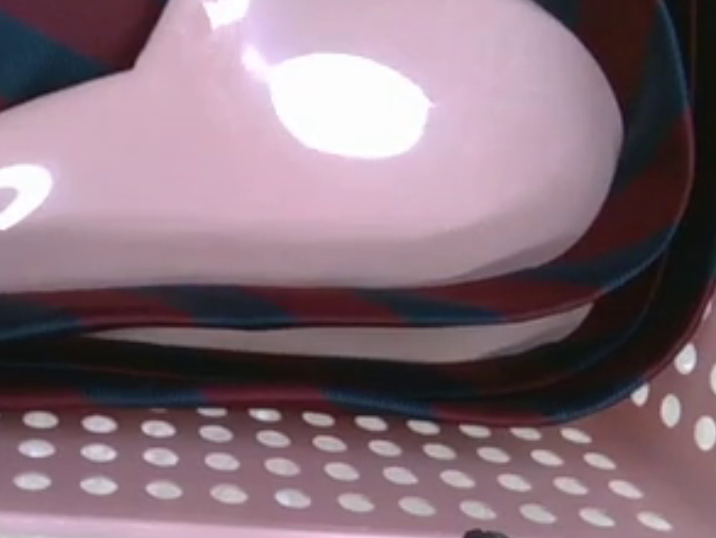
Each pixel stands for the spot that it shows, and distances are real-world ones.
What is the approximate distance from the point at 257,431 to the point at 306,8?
111mm

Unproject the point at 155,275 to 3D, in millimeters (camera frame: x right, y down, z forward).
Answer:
(-57, 2, 290)

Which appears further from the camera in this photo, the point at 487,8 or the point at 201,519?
the point at 487,8

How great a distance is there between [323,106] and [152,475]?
0.112 m

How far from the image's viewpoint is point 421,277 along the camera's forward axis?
1.006 ft

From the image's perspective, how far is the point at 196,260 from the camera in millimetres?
291

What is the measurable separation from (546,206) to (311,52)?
0.080 metres

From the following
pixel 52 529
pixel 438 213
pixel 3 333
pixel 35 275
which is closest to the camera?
pixel 52 529

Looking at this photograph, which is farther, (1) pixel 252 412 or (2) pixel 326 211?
(2) pixel 326 211

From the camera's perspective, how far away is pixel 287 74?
0.937ft

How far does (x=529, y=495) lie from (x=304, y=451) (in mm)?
55

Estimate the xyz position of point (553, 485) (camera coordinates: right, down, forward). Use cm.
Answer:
(4.7, 5.3, 26.5)

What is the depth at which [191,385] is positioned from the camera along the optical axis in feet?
0.824

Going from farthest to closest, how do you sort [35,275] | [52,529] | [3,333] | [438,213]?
[438,213] → [35,275] → [3,333] → [52,529]

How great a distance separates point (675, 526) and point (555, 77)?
12.2 centimetres

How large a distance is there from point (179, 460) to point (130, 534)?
0.082 ft

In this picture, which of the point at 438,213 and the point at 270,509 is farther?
the point at 438,213

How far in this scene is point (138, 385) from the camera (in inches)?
9.73

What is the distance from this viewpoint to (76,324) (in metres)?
0.257

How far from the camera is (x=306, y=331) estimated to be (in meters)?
0.284

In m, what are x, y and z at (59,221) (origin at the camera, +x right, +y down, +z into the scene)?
(-0.081, -0.013, 0.281)

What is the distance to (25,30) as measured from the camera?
0.852 feet

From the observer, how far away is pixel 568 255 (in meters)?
0.304
